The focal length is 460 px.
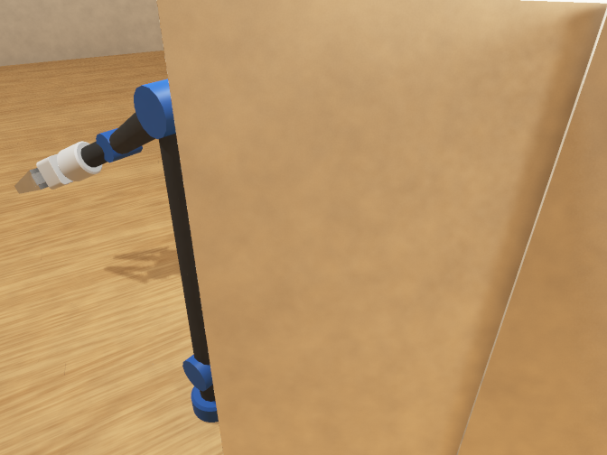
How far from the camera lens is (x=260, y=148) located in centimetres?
31.3

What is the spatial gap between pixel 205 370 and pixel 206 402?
81 millimetres

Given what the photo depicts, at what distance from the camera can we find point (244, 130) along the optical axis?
30.7 cm

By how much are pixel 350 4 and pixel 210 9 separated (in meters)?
0.08

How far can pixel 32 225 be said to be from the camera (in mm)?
1181

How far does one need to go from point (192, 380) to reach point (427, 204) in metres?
0.50

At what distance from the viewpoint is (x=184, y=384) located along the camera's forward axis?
78.0 centimetres

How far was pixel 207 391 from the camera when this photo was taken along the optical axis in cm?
69.8

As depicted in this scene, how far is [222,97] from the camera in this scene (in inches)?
11.64

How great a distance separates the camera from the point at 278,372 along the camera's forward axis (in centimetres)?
43.6

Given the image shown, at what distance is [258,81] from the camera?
0.947ft

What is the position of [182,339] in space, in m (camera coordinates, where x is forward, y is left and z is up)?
(0.862, 0.223, -0.208)

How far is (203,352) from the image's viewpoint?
651 millimetres

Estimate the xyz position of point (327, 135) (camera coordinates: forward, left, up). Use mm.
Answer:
(304, -16, 60)

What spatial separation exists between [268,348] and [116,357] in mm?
520

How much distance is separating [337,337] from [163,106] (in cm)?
26.7

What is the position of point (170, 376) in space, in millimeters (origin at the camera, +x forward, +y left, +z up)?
(794, 227, -253)
